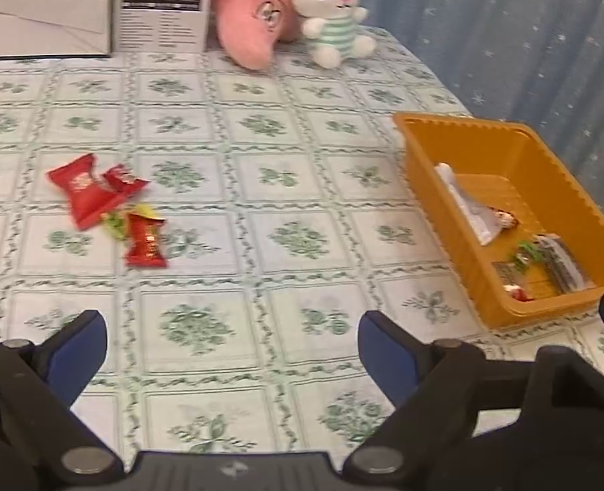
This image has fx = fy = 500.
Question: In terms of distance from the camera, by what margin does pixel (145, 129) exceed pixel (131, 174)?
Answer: It's 7.5 centimetres farther away.

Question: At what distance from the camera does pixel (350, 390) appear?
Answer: Looks like 35.2 centimetres.

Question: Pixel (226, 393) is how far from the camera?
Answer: 32.8 centimetres.

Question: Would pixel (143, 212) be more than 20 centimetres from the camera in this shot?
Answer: yes

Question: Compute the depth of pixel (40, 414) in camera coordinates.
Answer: Estimated at 6.8 centimetres.

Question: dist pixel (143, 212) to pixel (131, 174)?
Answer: Estimated: 4.3 centimetres.

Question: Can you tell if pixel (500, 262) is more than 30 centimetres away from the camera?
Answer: yes

